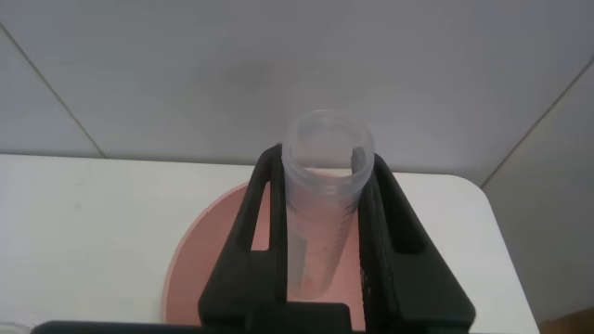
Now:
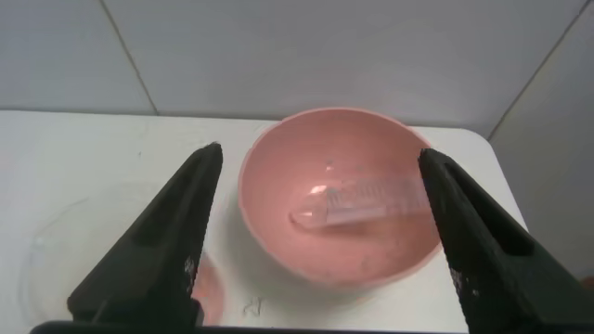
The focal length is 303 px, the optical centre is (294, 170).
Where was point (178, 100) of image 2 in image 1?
[125, 142]
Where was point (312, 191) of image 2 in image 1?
hidden
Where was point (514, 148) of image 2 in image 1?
[512, 194]
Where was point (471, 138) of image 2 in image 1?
[463, 185]
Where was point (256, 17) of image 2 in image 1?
[203, 56]
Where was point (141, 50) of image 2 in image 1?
[71, 90]
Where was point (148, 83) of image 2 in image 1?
[87, 124]
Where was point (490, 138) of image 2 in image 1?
[484, 185]
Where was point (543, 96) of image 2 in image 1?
[547, 144]
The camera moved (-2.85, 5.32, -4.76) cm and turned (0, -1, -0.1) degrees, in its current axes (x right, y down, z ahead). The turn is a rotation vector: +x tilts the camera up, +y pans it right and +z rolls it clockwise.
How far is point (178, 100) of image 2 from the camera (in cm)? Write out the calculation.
Match in image 1: (125, 142)
Lens distortion: small
With the camera's turn undone = (125, 142) rotated by (0, 1, 0.1) degrees = (132, 142)
Disparity in x = 132 − 178 = -46 px
Pixels from centre = 132 − 294 = -162 px
Depth = (focal length × move right − pixels from centre × move ahead) ÷ disparity = (303 × (-2.85) − (-162) × (-4.76)) ÷ (-46) = (-863.55 − 771.12) ÷ (-46) = -1634.67 ÷ (-46) = 35.5 cm
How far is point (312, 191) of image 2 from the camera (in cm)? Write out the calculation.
Match in image 1: hidden, so can't triangulate
Depth by eye ≈ 27.7 cm
